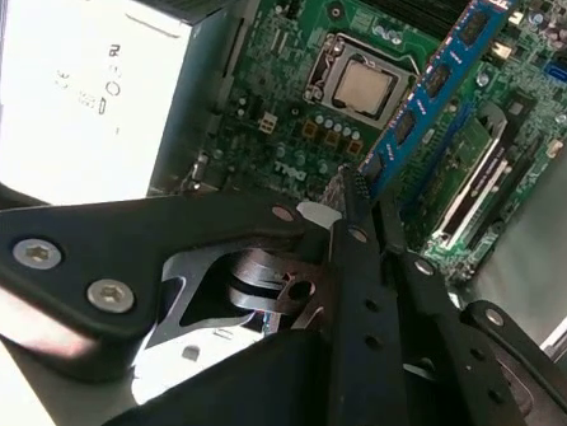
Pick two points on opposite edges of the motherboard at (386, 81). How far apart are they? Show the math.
True size ≈ 24.6 cm
Opposite edges: (245, 32), (565, 143)
Apparent size = √((565 - 245)² + (143 - 32)²) = 339 px
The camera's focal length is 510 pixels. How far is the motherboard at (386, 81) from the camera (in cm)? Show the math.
Depth = focal length · true size / apparent size = 510 · 24.6 / 339 = 37.0 cm
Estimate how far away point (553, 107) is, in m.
0.36
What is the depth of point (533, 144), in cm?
36.9
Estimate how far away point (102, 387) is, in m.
0.07
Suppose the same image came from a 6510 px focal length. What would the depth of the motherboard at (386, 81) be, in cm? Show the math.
Depth = focal length · true size / apparent size = 6510 · 24.6 / 339 = 472.4 cm
